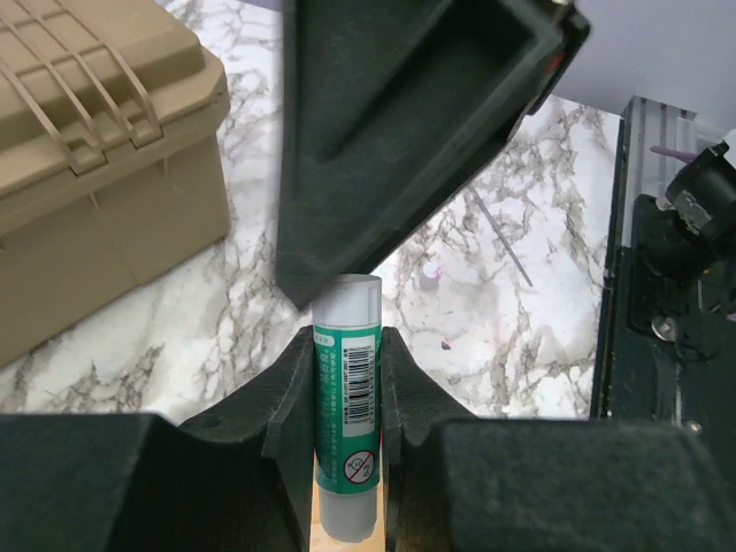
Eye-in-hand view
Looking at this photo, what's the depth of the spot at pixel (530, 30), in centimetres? 8.8 centimetres
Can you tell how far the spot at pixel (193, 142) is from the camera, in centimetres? 32.1 centimetres
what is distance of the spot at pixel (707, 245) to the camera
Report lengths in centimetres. 40.9 centimetres
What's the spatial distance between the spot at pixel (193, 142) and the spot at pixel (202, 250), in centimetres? 15.9 centimetres
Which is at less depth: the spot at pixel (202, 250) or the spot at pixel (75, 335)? The spot at pixel (75, 335)
